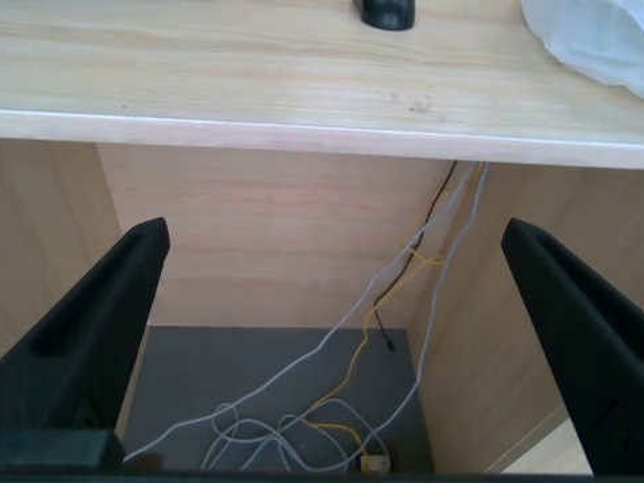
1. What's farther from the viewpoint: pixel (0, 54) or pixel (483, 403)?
pixel (483, 403)
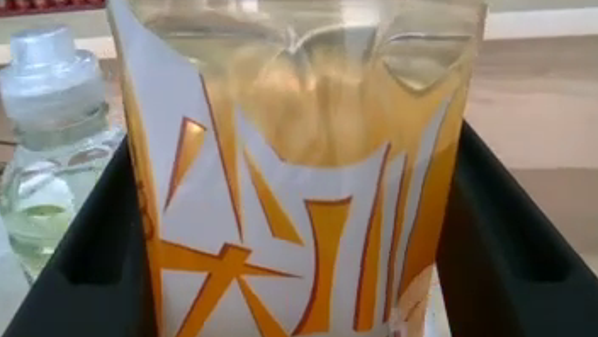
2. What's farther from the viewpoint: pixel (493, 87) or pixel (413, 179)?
pixel (493, 87)
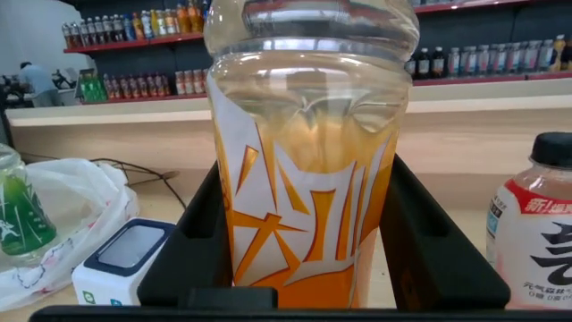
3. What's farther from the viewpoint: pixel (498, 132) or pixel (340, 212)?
pixel (498, 132)
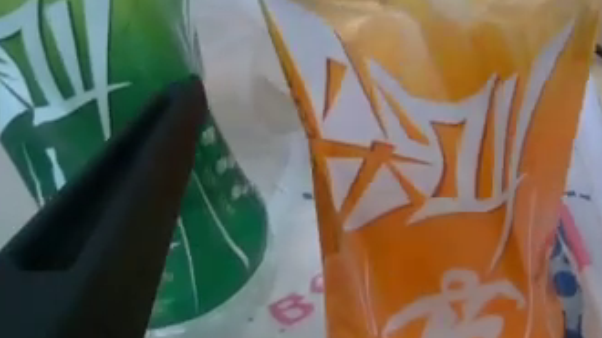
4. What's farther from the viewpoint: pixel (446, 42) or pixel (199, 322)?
pixel (199, 322)
